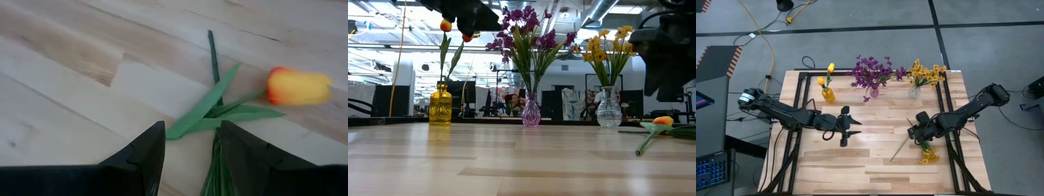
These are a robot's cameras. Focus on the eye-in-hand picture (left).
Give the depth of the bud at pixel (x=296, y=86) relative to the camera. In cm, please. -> 14.0 cm
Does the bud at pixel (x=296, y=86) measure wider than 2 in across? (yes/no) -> no
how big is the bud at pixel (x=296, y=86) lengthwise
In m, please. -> 0.049 m
